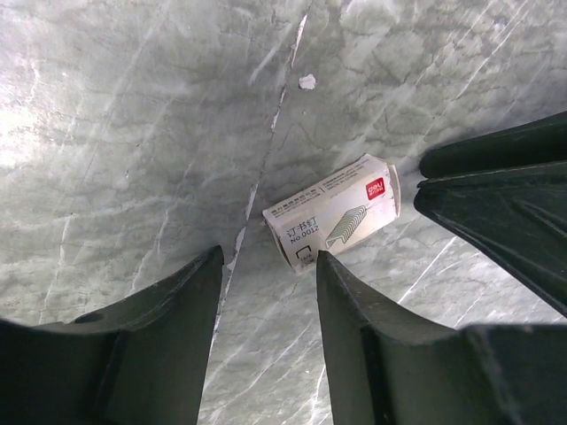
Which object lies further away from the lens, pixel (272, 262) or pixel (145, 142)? Of the pair pixel (272, 262) and pixel (145, 142), the one farther out is pixel (272, 262).
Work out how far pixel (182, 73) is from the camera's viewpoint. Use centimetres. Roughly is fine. From the viewpoint of this photo, pixel (182, 73) is 11 cm away.
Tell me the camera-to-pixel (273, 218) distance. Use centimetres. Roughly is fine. Pixel (273, 218) is at a depth of 14 cm.
